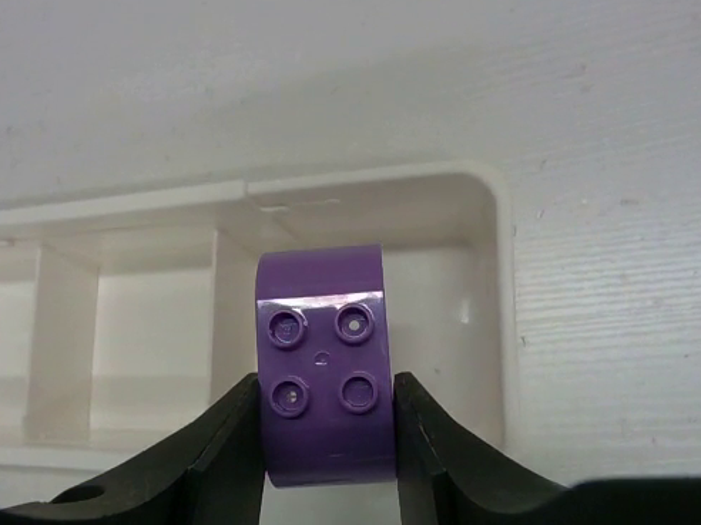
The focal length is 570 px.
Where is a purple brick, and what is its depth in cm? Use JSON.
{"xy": [322, 309], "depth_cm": 13.2}
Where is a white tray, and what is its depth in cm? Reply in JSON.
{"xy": [71, 330], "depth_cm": 25.6}
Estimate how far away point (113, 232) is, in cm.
22.6
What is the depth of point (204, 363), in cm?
25.2
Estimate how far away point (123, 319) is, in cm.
26.8
